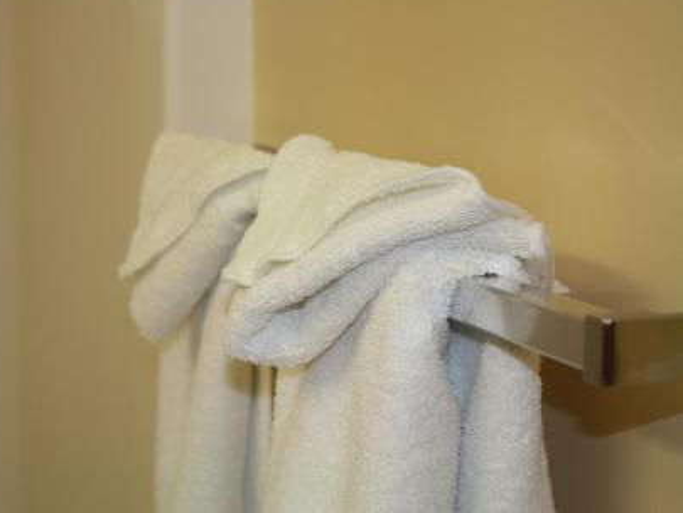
Prompt: The folded white towel @ column 196, row 301 or the surface at column 609, row 103, farther from camera?
Response: the folded white towel @ column 196, row 301

Prompt: What's the spatial distance between the folded white towel @ column 196, row 301 and the surface at column 385, row 105 (centimeters)?
Response: 26.8 cm

Prompt: Camera-to-surface at column 385, row 105 range (centimeters)?
Response: 120.8 cm

Prompt: depth from camera for the surface at column 611, row 232
Give it in centimeters.
Response: 94.4 cm

Prompt: Give me the range from the camera to the surface at column 527, row 93. Give it in centimeters.
Response: 101.9 cm

Prompt: Work out how far the surface at column 609, row 103 is from the surface at column 611, row 232. Give it in centimeters.
Response: 9.7 cm

